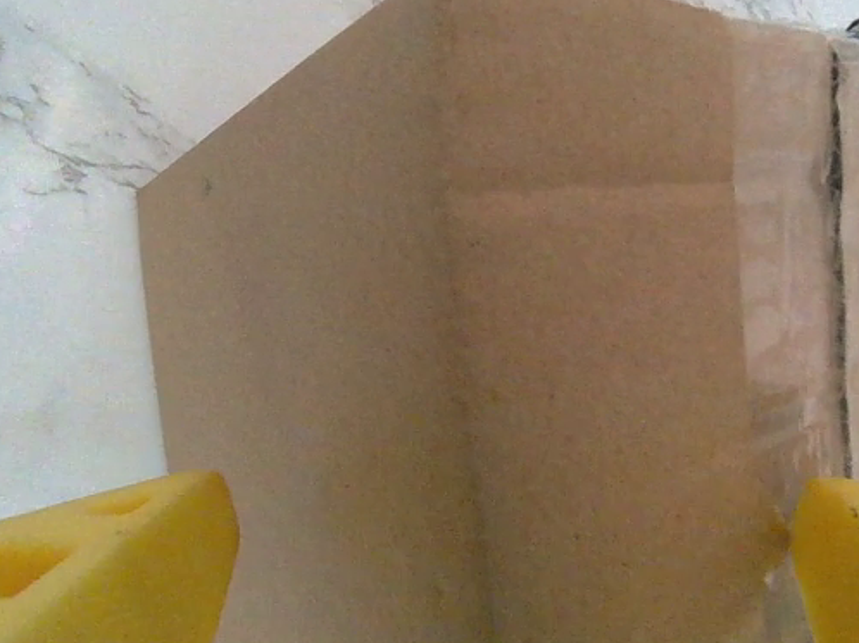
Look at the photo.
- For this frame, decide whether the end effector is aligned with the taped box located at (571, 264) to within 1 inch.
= No.
